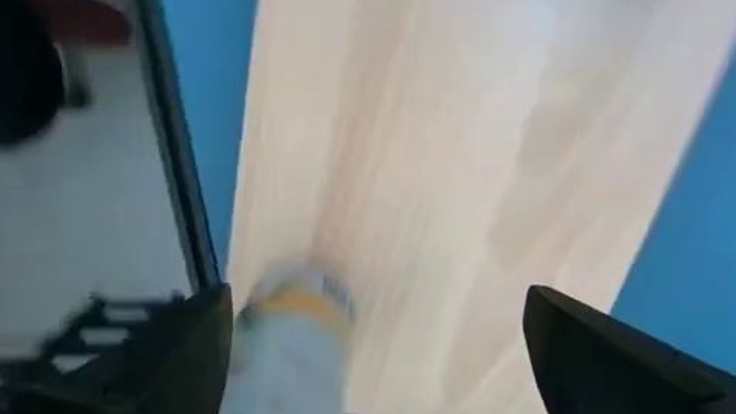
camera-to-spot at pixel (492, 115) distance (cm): 22.2
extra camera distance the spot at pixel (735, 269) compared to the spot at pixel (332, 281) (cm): 4.2
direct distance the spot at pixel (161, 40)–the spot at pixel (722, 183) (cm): 30.2
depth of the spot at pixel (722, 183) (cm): 27.5
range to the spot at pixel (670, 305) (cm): 30.3
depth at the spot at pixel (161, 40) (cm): 24.4
